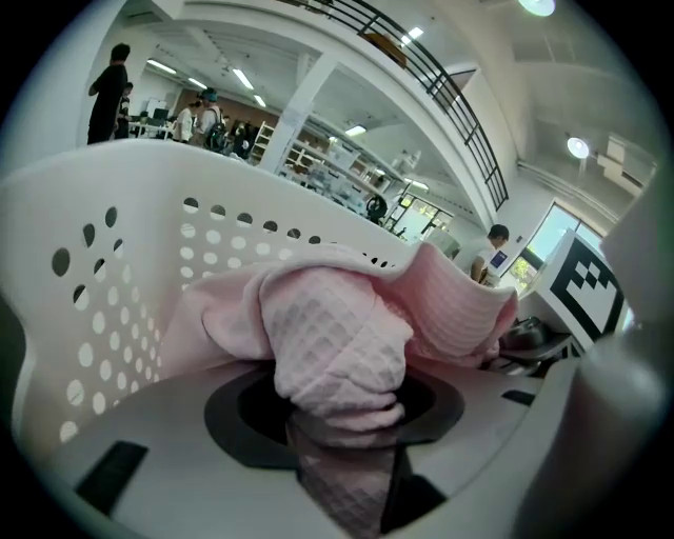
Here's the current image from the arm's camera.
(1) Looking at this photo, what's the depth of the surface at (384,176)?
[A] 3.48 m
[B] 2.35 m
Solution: [B] 2.35 m
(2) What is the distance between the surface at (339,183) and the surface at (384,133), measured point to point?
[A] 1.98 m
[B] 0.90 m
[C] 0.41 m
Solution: [A] 1.98 m
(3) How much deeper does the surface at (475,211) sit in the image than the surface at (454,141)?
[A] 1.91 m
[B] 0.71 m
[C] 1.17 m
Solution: [C] 1.17 m
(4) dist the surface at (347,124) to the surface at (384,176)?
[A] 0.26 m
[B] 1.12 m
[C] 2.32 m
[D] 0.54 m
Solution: [C] 2.32 m
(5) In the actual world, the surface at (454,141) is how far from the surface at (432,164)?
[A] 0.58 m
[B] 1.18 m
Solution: [B] 1.18 m
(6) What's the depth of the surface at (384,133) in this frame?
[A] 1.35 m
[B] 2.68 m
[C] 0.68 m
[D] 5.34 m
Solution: [B] 2.68 m
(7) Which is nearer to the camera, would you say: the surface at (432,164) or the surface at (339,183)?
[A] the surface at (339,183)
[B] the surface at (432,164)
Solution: [A] the surface at (339,183)
